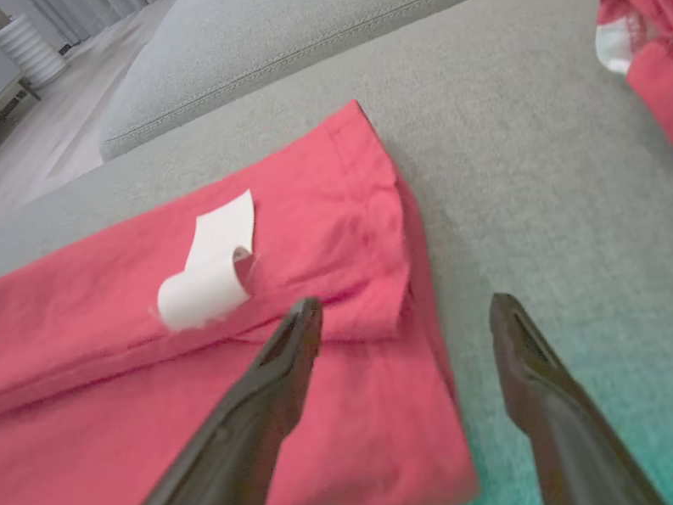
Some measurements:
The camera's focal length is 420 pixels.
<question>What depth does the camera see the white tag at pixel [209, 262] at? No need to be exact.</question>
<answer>About 13 cm.</answer>
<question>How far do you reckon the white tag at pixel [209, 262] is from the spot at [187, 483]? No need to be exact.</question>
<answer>About 8 cm.</answer>
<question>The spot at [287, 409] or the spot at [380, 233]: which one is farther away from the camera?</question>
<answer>The spot at [380, 233].</answer>
